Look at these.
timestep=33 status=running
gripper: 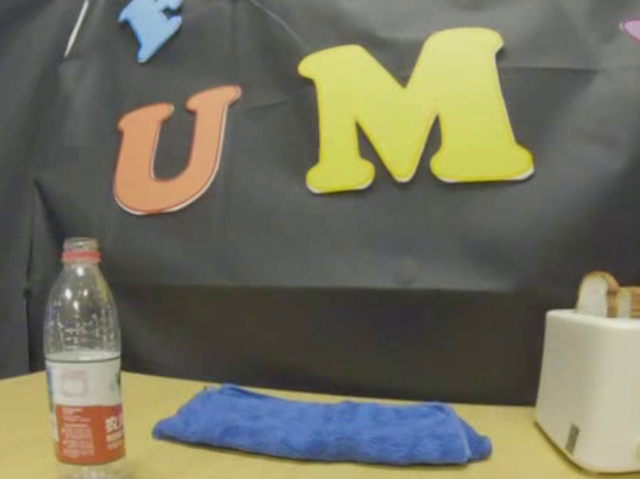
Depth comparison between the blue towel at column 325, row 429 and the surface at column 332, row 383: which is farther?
the surface at column 332, row 383
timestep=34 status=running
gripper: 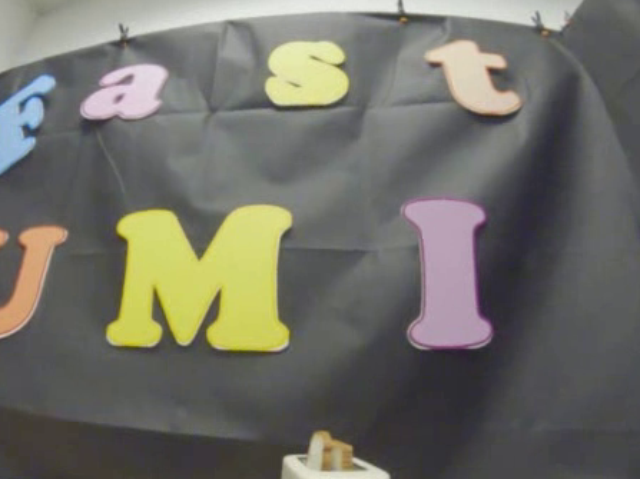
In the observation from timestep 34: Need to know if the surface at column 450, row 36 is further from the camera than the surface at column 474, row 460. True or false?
true
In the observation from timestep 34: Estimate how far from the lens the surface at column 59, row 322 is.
76.0cm
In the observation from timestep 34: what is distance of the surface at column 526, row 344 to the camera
72.5cm
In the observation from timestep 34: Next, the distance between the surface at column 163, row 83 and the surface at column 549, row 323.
105.6cm
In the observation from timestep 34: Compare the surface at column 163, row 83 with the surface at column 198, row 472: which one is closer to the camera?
the surface at column 198, row 472
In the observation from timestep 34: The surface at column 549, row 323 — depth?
73.4cm
